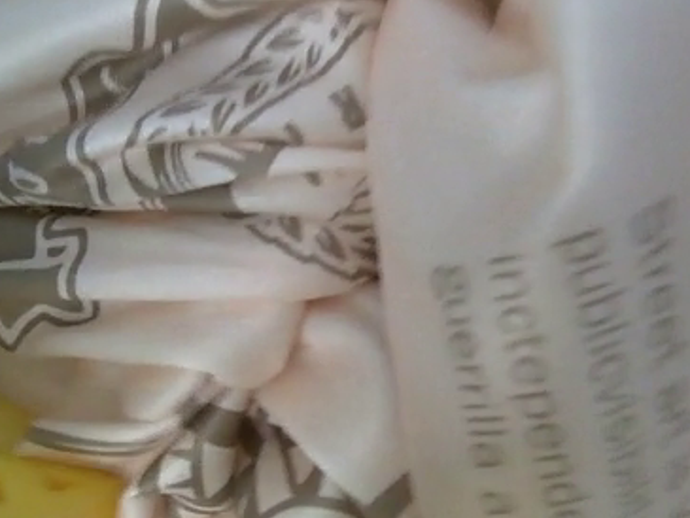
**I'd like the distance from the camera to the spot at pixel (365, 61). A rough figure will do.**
99 mm

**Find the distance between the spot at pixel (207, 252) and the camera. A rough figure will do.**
103 mm

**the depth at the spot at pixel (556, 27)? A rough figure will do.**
79 mm

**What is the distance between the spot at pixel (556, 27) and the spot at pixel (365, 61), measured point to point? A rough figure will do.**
28 mm

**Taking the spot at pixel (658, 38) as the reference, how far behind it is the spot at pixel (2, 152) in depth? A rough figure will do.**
38 mm

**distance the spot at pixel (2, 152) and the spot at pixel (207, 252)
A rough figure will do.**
37 mm

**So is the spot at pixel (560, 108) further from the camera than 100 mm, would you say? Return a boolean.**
False

